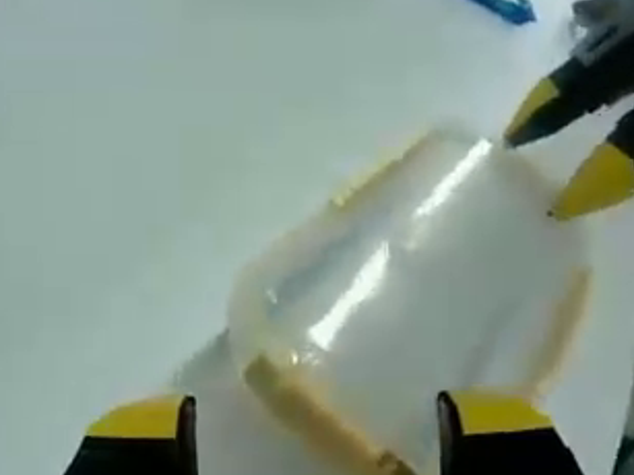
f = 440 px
- What's the depth of the surface at 155,215 in this frame?
Options: 219mm | 28mm | 55mm | 110mm
- 219mm
- The surface at 275,1 is how far from the camera?
Options: 600mm | 388mm
- 388mm
- How much distance separates the camera from the surface at 484,46?
Options: 494mm | 793mm
- 494mm
- For this image, determine the depth of the surface at 385,83.
Options: 359mm | 75mm | 164mm
- 359mm
